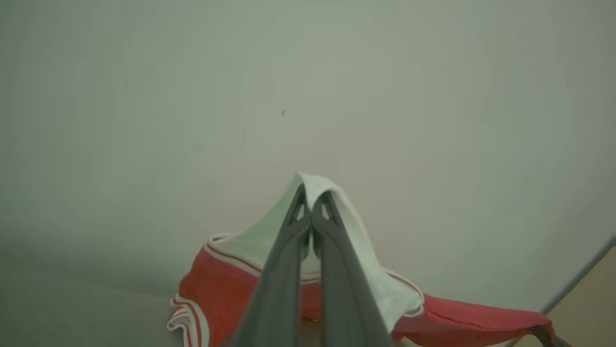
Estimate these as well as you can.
Find the distance between pixel column 306, row 24 and the camera. Use a full sentence. Pixel column 306, row 24 sits 33.6 centimetres from the camera.
Checking: how far is pixel column 507, row 169 from my camera right now? Use a full sentence. The camera sees pixel column 507, row 169 at a depth of 56.9 centimetres.
Find the distance between pixel column 327, row 28 and the camera. Use a full sentence. From where the picture was taken, pixel column 327, row 28 is about 34.6 centimetres away.
Which is closer to the camera if you compare pixel column 533, row 275 and pixel column 175, row 210? Use a full sentence. Looking at pixel column 533, row 275 and pixel column 175, row 210, what sits nearer the lens is pixel column 175, row 210.
Depth estimate for pixel column 364, row 55, please. Use a full sentence. The range from the camera to pixel column 364, row 55 is 37.4 centimetres.
Report the depth value at pixel column 328, row 139. Use a full sentence. Seen from the camera, pixel column 328, row 139 lies at a depth of 40.8 centimetres.
